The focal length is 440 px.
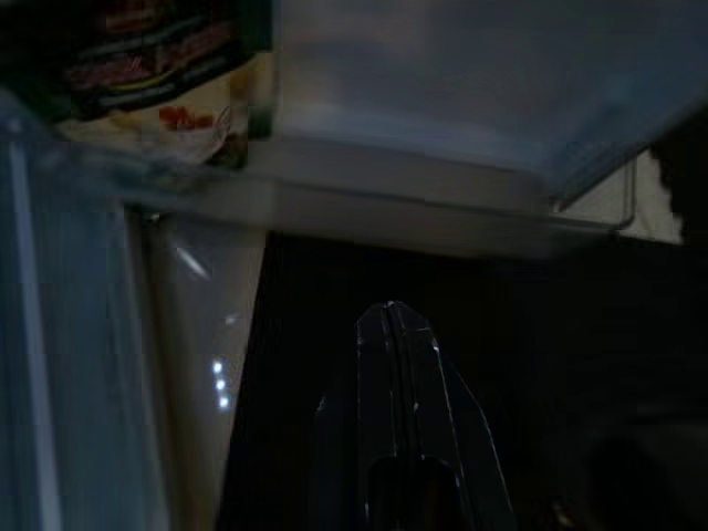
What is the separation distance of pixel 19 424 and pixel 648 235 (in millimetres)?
930

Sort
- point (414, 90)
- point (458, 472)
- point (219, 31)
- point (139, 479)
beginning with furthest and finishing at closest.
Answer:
point (139, 479) > point (414, 90) > point (219, 31) > point (458, 472)

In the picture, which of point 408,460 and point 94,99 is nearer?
point 408,460

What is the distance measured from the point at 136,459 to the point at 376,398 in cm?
53.8

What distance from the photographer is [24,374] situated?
34.3cm

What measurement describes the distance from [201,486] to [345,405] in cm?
59.7

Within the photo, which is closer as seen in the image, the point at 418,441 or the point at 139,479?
the point at 418,441

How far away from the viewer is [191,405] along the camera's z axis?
604mm

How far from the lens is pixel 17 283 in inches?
14.42

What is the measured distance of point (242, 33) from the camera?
11.25 inches

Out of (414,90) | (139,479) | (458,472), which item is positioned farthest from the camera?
(139,479)

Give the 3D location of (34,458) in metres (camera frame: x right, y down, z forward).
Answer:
(-0.238, 0.147, 0.327)

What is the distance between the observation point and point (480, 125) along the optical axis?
408mm

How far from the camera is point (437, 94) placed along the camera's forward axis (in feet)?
1.22

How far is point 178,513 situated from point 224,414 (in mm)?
130

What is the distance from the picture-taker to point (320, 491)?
0.07m

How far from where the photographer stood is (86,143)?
32.5 cm

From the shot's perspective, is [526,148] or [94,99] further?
[526,148]

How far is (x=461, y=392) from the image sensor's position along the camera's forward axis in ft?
0.25

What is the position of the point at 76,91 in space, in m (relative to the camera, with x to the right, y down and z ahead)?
(-0.171, -0.107, 0.272)

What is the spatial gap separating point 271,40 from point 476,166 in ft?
0.80

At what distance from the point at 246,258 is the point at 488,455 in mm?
644

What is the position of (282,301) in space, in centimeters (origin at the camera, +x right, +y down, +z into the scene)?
(-10.6, 5.7, 67.0)
